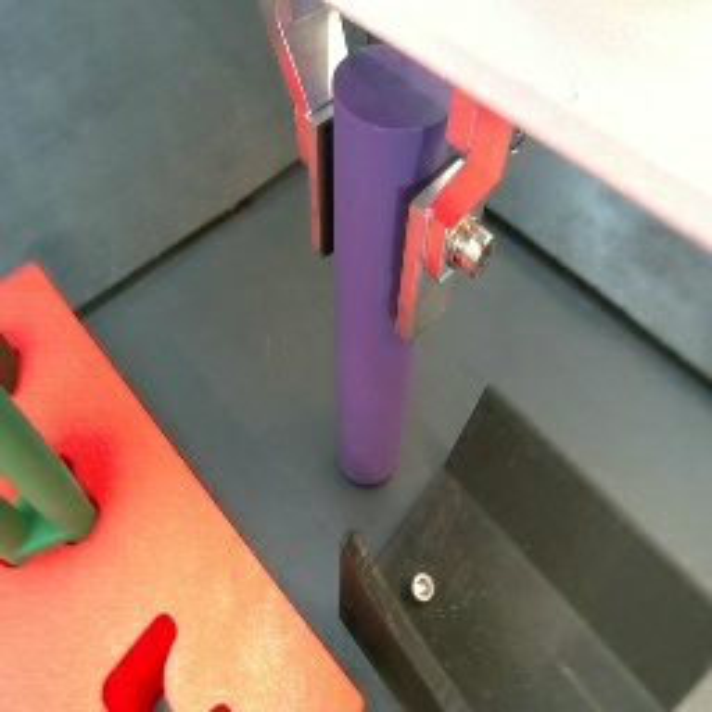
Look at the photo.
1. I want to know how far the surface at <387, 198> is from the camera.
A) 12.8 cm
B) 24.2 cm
A
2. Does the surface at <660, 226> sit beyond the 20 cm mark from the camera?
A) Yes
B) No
A
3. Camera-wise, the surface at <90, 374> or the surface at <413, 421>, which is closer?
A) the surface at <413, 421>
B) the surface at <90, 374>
B
